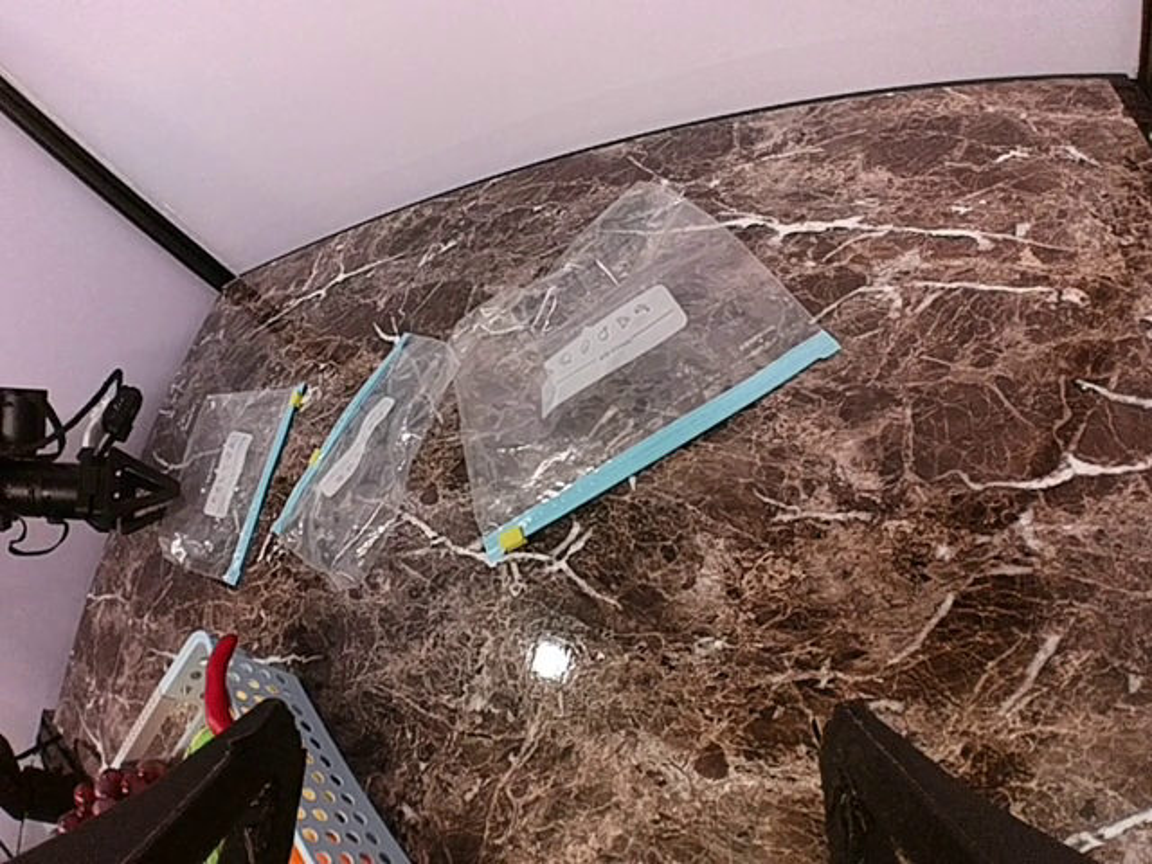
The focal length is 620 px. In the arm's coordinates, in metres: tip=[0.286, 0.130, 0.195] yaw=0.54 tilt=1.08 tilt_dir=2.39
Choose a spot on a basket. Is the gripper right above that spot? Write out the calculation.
Basket: at (342, 828)
Spot straight below the gripper: (763, 758)
Error right in the image ≈ -0.207 m
Error up in the image ≈ -0.039 m
Image right, in the arm's axes = (cos(yaw), sin(yaw)) = (cos(0.54), sin(0.54)) = (0.858, 0.514)
Image up, in the arm's axes = (-sin(yaw), cos(yaw)) = (-0.514, 0.858)
Move = error right × image right + error up × image up = -0.207 × (0.858, 0.514) + (-0.039) × (-0.514, 0.858) = (-0.158, -0.140) m
Goal = tip + move = (0.286, 0.130) + (-0.158, -0.140) = (0.128, -0.010) m
Distance to move = √((-0.158)² + (-0.140)²) = 0.211 m
Lined up (within 0.02 m)? 0.211 ≥ 0.02, so no
